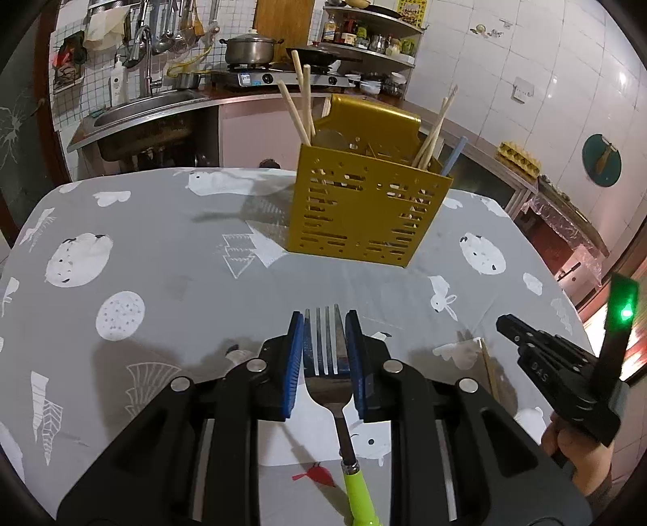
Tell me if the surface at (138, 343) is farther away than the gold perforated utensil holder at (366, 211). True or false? false
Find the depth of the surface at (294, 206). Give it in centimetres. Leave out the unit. 24.2
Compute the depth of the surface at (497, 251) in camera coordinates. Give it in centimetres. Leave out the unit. 37.2
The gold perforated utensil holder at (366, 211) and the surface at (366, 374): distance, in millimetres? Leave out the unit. 193
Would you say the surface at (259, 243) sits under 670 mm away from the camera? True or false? true
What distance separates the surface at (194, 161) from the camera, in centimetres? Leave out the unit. 115.1
